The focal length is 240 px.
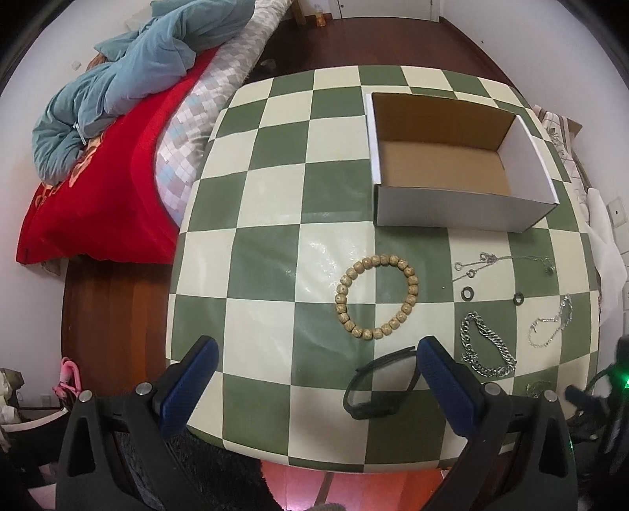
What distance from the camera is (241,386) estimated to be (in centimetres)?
21.4

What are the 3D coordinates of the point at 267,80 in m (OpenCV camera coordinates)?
(-0.090, -0.342, 0.338)

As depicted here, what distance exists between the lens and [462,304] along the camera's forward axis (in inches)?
7.64

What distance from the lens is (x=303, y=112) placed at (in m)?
0.293

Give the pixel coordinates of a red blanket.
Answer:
(98, 196)

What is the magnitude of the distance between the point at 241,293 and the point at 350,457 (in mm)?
201

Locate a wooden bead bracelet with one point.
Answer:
[376, 297]

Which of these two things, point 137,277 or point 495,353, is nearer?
point 495,353

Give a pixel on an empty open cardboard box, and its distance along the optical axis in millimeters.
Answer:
(451, 157), 231 millimeters

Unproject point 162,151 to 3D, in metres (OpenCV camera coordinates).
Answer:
(-0.257, -0.192, 0.308)

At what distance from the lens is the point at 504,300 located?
18.4 centimetres

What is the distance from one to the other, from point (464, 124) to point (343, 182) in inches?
6.42

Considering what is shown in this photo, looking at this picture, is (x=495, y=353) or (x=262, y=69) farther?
(x=262, y=69)

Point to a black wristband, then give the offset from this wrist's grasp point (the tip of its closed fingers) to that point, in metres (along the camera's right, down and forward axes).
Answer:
[379, 386], offset (0.057, 0.073, 0.061)

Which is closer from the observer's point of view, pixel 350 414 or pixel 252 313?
pixel 350 414

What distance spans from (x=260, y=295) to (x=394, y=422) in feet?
0.590

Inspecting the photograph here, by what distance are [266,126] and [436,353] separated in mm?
340

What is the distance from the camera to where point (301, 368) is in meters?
0.209

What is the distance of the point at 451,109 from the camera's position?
0.185 meters

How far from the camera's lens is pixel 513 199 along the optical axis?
0.144 meters

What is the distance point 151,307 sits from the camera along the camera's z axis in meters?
0.784

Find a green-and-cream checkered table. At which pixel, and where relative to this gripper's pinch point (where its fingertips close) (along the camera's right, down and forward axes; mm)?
(274, 244), offset (-43, -58, 115)
